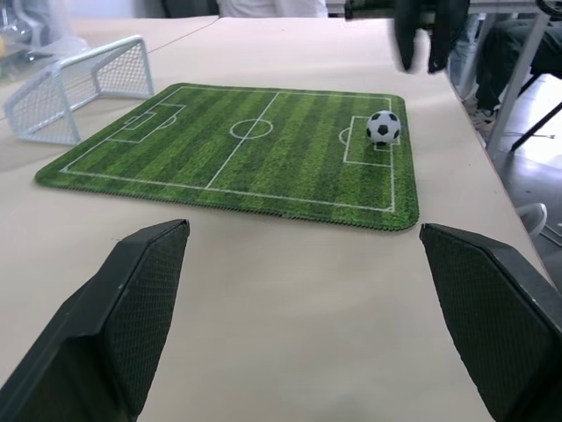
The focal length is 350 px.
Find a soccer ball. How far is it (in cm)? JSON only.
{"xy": [383, 125], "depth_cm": 22.4}
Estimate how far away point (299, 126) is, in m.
0.267
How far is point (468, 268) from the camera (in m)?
0.077
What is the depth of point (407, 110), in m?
0.289
